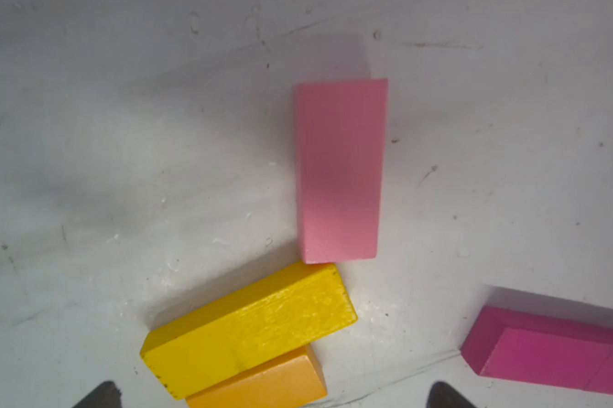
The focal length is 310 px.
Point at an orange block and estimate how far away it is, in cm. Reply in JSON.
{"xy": [283, 384], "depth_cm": 14.1}
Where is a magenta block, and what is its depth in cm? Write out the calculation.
Location: (518, 346)
Endpoints: (579, 388), (590, 325)
Size in the image = sqrt((590 - 579)**2 + (388 - 325)**2) = 64 px
Physical size ~ 3.0 cm
Distance = focal length * physical size / size in the image = 310 * 3.0 / 64 = 14.5 cm
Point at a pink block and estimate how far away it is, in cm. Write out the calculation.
Location: (338, 110)
Endpoints: (340, 82), (346, 260)
Size in the image = sqrt((346 - 340)**2 + (260 - 82)**2) = 178 px
Physical size ~ 5.9 cm
Distance = focal length * physical size / size in the image = 310 * 5.9 / 178 = 10.3 cm
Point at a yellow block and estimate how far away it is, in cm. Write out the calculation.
Location: (295, 306)
Endpoints: (153, 371), (343, 284)
Size in the image = sqrt((343 - 153)**2 + (371 - 284)**2) = 209 px
Physical size ~ 8.8 cm
Distance = focal length * physical size / size in the image = 310 * 8.8 / 209 = 13.1 cm
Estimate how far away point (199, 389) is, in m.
0.139
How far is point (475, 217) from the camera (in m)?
0.130
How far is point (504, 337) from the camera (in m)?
0.138
